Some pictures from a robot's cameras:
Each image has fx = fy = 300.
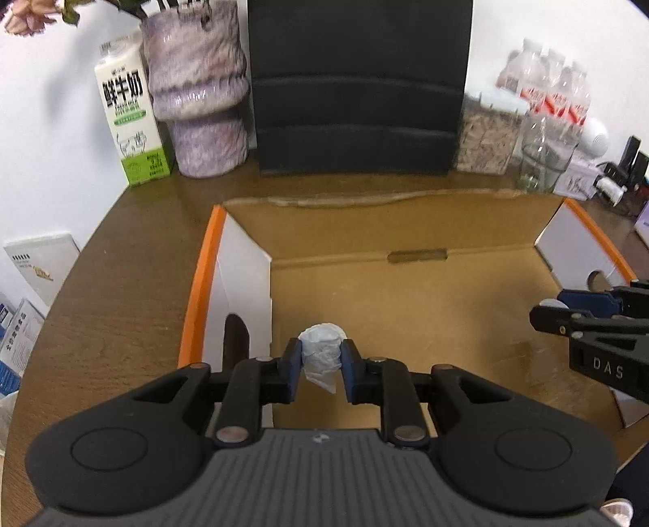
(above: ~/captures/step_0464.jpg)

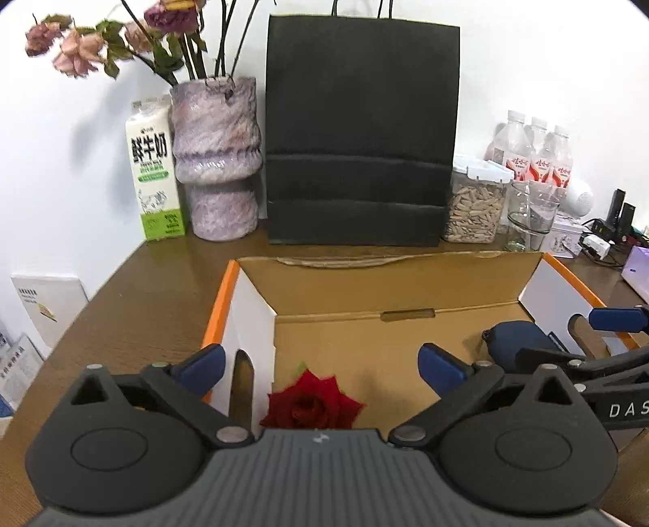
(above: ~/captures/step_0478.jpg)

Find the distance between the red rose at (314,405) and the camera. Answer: Around 16.1 centimeters.
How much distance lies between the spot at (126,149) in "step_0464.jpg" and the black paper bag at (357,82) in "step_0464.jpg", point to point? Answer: Around 33.0 centimeters.
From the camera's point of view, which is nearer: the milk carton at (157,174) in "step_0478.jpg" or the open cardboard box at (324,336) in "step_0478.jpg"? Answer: The open cardboard box.
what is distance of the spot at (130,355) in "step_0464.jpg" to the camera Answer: Around 20.3 centimeters.
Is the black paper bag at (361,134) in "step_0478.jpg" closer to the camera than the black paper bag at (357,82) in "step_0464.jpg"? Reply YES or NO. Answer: NO.
